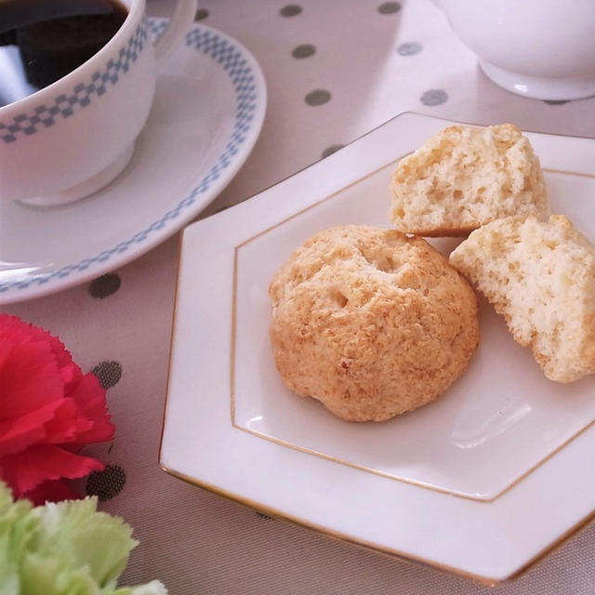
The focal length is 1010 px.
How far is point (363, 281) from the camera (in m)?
0.323
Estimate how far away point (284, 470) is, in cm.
30.4
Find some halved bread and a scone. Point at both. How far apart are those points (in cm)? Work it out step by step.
Halved bread: pixel (467, 181), depth ≈ 34.9 cm
Scone: pixel (371, 322), depth ≈ 31.4 cm
Difference in the image plane ≈ 6.0 cm
Depth difference = 34.9 − 31.4 = 3.5 cm
Total distance = √(difference in the image plane² + depth difference²) = √(6.0² + 3.5²) = 6.9 cm
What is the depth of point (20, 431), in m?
0.288
